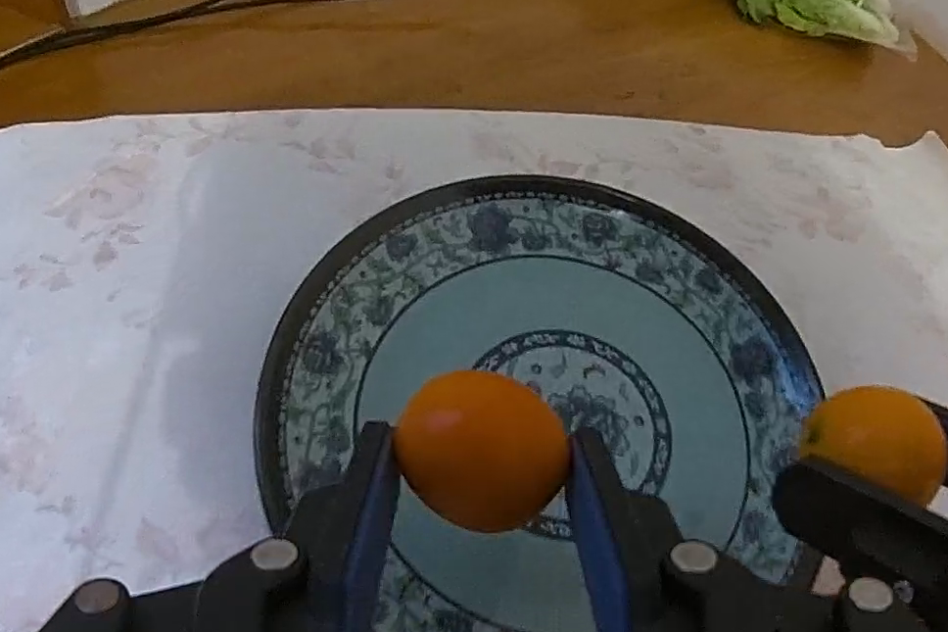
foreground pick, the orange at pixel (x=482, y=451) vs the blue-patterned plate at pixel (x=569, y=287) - the orange
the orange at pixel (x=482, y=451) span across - 3 centimeters
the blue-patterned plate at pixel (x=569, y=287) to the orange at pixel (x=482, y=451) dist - 11 centimeters
